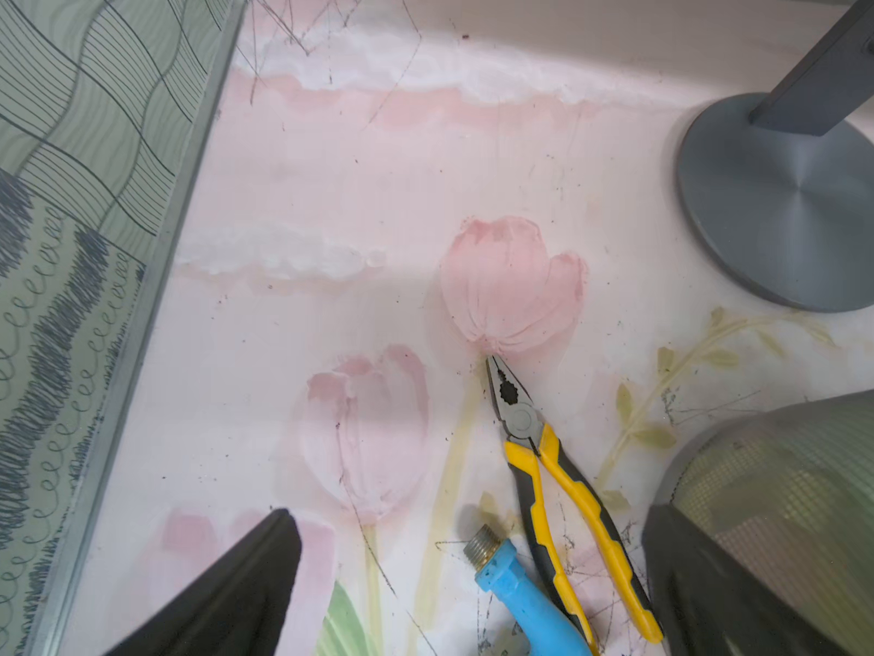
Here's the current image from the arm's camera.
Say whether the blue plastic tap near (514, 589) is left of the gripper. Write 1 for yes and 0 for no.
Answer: 0
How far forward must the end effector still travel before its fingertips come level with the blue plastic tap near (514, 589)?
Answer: That'd be 5 centimetres.
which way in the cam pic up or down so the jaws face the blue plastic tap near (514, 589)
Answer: Down from the camera's view.
